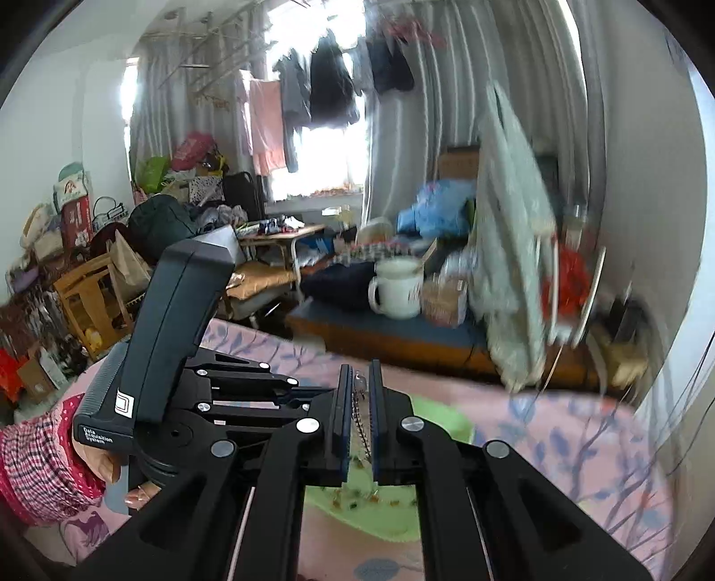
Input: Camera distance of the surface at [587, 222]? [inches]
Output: 15.0
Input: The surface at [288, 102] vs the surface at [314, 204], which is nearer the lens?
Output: surface at [288, 102]
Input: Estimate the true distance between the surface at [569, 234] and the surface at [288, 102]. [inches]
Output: 57.0
